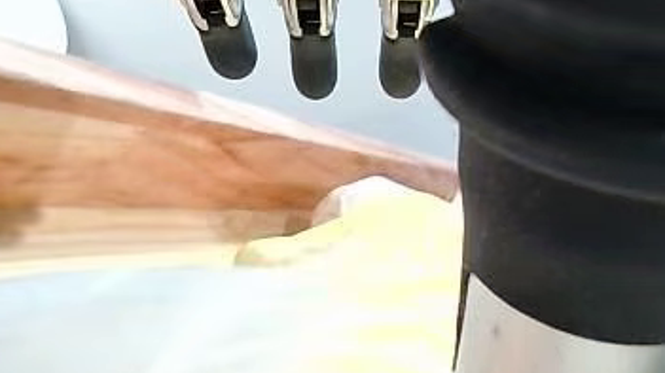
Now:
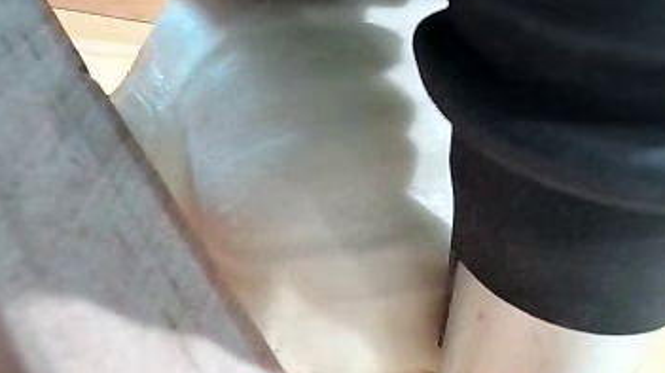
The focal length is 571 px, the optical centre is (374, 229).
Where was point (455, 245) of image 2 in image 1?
on the gripper
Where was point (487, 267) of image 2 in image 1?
on the gripper
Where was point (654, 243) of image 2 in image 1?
on the gripper
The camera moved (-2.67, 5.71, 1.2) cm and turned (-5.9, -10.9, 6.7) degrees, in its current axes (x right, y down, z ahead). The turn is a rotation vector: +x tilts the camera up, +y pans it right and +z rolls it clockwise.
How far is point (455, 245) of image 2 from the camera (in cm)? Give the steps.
Match in image 1: it moves with the camera, so can't triangulate
Estimated depth ≈ 6.9 cm
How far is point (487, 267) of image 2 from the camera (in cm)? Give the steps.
Match in image 1: it moves with the camera, so can't triangulate
Estimated depth ≈ 6.6 cm
